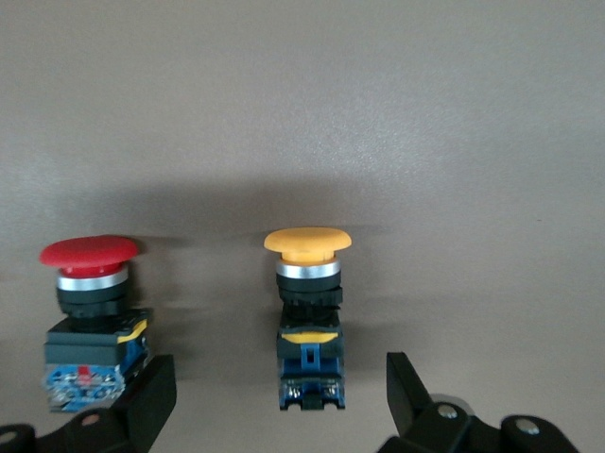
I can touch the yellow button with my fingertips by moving 1.2 cm right, 2.0 cm up and 0.3 cm forward.
